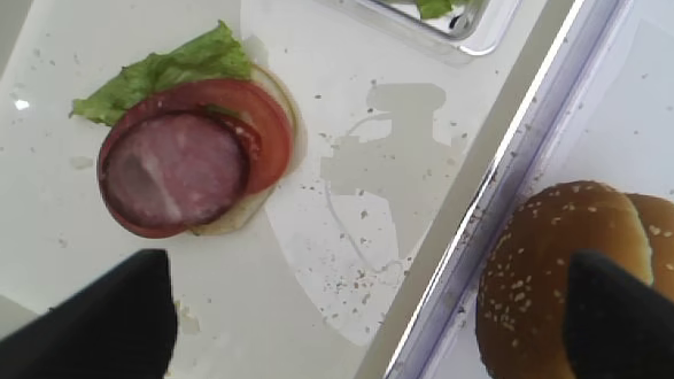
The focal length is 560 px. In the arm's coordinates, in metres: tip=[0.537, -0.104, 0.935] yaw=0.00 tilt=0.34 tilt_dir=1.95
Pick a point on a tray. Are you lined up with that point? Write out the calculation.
Tray: pixel (626, 107)
Going straight down, the gripper lands at: (410, 183)
Error right in the picture ≈ 0.103 m
Error up in the picture ≈ 0.038 m
Picture right, in the arm's axes = (cos(yaw), sin(yaw)) = (cos(0.00), sin(0.00)) = (1.000, 0.000)
Picture up, in the arm's axes = (-sin(yaw), cos(yaw)) = (0.000, 1.000)
Move = error right × picture right + error up × picture up = 0.103 × (1.000, 0.000) + 0.038 × (0.000, 1.000) = (0.103, 0.038) m
Goal = tip + move = (0.537, -0.104) + (0.103, 0.038) = (0.640, -0.066) m
Length of the move = √(0.103² + 0.038²) = 0.110 m
Lined up (within 0.02 m)? 0.110 ≥ 0.02, so no
